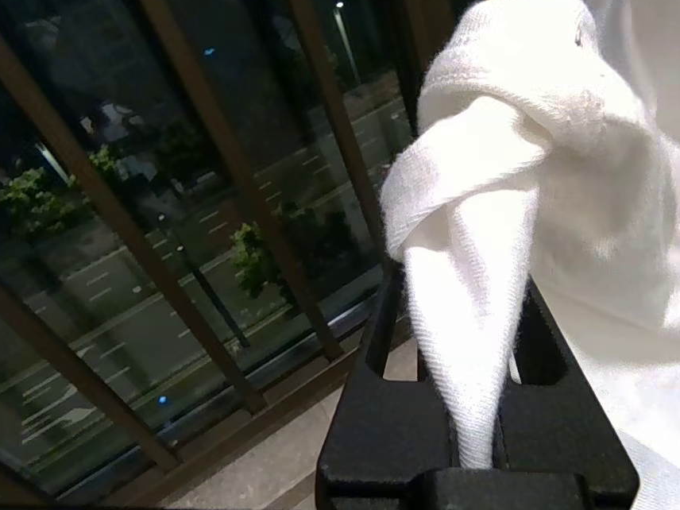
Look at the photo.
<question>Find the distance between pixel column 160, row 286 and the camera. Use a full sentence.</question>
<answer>Pixel column 160, row 286 lies at roughly 613mm from the camera.</answer>
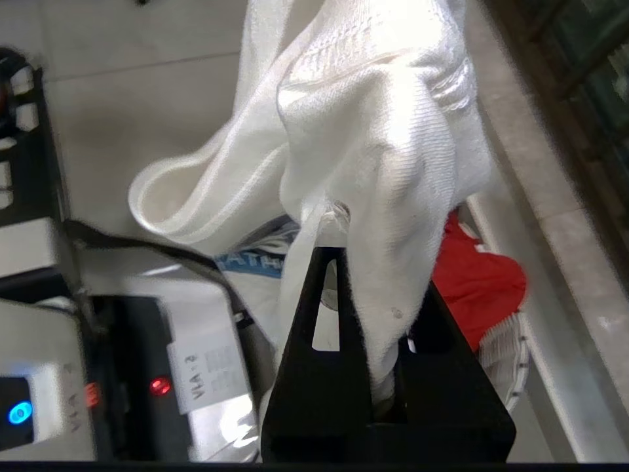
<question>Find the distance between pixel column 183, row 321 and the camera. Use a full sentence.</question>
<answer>Pixel column 183, row 321 lies at roughly 656mm from the camera.</answer>
